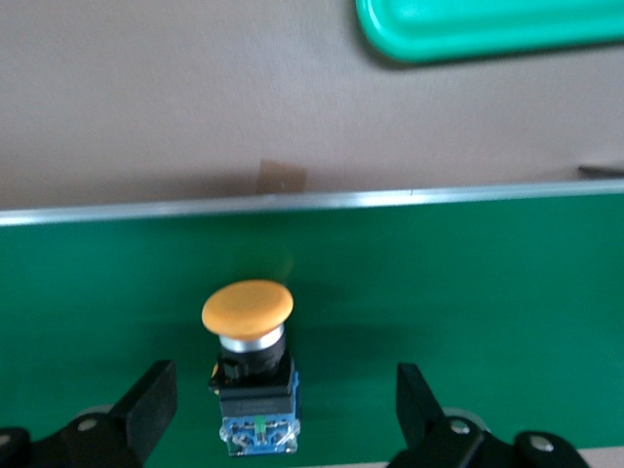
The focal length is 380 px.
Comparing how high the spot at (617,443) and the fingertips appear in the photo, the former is lower.
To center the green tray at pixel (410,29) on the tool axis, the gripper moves 2.5 in right and 6.5 in up.
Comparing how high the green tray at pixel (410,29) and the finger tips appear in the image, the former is higher.
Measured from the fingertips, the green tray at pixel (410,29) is 7.3 in away.
